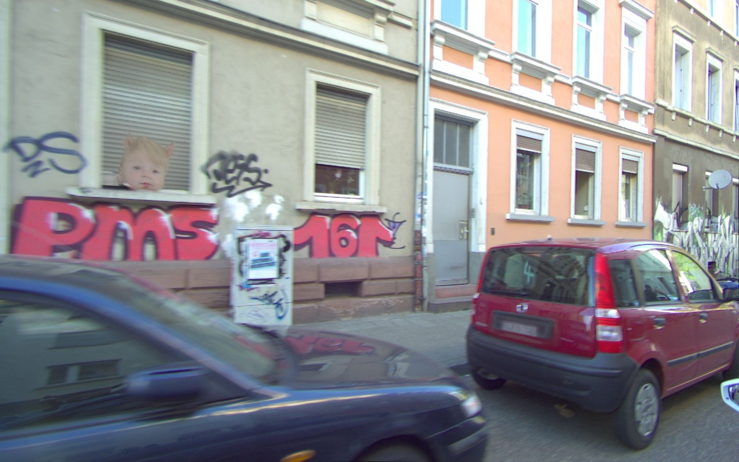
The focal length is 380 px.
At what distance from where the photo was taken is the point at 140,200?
4.74 metres

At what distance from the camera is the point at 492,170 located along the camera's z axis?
8.00 m

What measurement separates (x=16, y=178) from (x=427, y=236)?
581cm

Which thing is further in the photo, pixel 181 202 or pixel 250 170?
pixel 250 170

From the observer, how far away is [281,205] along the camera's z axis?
18.6ft

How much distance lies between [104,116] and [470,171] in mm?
6211

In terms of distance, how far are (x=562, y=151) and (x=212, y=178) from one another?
804 centimetres

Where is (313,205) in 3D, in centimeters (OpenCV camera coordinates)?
(-90, -42, 584)

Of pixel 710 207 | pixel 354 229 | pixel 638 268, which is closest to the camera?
pixel 638 268

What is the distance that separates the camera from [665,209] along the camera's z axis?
39.5 feet

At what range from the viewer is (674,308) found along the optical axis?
125 inches

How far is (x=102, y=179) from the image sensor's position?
4.73 m

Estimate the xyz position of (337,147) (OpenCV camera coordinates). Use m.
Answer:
(-0.58, -1.38, 6.29)

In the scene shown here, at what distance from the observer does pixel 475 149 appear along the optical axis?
25.7 ft

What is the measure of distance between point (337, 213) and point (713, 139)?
50.7ft

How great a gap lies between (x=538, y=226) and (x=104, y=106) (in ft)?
27.5

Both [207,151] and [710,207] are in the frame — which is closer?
[207,151]

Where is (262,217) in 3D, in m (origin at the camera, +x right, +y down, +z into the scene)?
(-1.60, -0.22, 5.52)

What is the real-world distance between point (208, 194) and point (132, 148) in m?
1.39

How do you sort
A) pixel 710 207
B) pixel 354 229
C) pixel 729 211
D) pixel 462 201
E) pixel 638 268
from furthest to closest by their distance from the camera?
pixel 729 211, pixel 710 207, pixel 462 201, pixel 354 229, pixel 638 268

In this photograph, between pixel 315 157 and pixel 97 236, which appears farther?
pixel 315 157

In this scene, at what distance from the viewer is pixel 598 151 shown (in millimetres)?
10020

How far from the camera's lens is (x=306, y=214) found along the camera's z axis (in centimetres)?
592
